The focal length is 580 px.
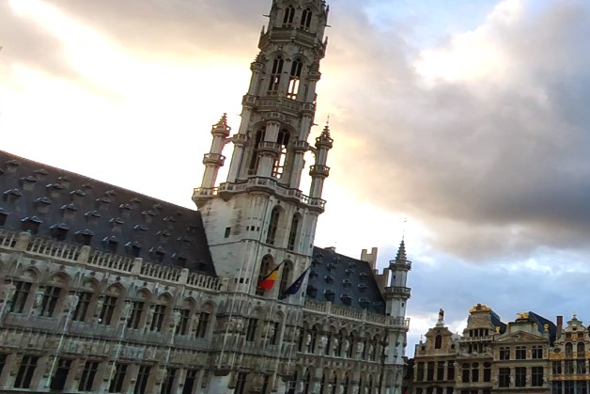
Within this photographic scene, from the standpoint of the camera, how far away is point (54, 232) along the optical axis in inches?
1771

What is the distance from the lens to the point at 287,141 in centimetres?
6131

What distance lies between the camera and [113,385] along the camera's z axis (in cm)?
4511

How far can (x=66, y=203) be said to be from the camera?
48.0 m

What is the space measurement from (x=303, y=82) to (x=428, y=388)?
1681 inches

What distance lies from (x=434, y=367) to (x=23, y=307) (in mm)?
53047

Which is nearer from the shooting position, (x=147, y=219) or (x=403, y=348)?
(x=147, y=219)

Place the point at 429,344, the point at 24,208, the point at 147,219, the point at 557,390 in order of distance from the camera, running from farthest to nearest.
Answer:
the point at 429,344 > the point at 557,390 > the point at 147,219 > the point at 24,208

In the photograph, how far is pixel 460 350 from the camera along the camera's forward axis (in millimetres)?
74246

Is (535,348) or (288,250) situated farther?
(535,348)

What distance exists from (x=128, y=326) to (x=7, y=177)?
14827mm

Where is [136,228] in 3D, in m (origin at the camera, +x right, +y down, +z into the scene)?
(-13.65, 2.76, 51.17)

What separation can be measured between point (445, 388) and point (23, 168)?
2188 inches

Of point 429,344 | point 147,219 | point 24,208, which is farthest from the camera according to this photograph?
point 429,344

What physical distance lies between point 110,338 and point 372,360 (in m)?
30.1

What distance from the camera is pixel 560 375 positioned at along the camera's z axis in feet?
214

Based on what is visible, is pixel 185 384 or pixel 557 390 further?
pixel 557 390

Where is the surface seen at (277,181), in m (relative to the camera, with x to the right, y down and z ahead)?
(-1.65, -1.47, 56.78)

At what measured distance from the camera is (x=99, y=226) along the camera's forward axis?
4858cm

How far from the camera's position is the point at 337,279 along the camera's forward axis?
2624 inches

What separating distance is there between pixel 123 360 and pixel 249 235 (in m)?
15.1

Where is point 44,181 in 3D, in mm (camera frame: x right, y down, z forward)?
(-20275, -1304, 48308)

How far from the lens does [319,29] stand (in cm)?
6670
